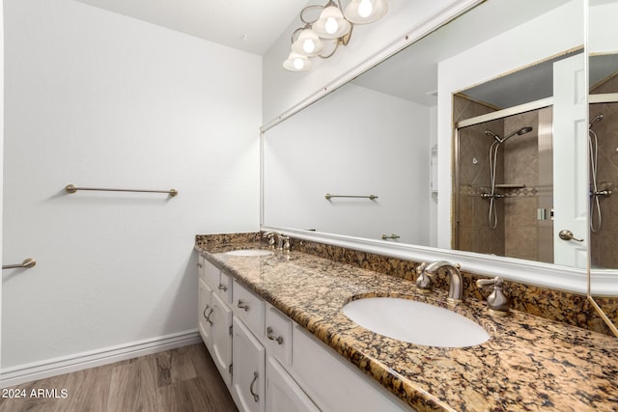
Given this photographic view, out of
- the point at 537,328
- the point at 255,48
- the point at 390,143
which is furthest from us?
the point at 255,48

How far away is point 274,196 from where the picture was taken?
222 centimetres

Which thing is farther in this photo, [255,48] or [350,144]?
[255,48]

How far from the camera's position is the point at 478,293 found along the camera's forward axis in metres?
0.84

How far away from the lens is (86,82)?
5.83ft

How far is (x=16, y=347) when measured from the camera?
1614mm

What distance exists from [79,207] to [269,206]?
1247 millimetres

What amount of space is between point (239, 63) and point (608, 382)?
2579mm

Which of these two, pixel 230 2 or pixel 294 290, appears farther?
pixel 230 2

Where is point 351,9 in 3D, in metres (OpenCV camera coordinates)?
(0.18, -0.82, 1.15)

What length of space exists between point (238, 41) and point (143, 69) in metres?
0.73

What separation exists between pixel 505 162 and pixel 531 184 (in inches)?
3.8

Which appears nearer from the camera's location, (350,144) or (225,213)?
(350,144)

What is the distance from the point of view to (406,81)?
1146 millimetres

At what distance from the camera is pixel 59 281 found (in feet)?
5.63

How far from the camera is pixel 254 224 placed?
238cm

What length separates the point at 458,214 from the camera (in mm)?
938

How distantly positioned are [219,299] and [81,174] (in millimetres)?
1225

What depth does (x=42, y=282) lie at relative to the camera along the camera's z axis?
1.67 meters

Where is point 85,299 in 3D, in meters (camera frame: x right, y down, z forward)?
(-1.44, 0.60, 1.78)

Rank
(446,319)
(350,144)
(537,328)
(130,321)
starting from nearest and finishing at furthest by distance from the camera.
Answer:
(537,328) → (446,319) → (350,144) → (130,321)

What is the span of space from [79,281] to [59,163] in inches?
29.4

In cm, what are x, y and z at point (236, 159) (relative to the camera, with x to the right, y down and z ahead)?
(-60, -38, 228)
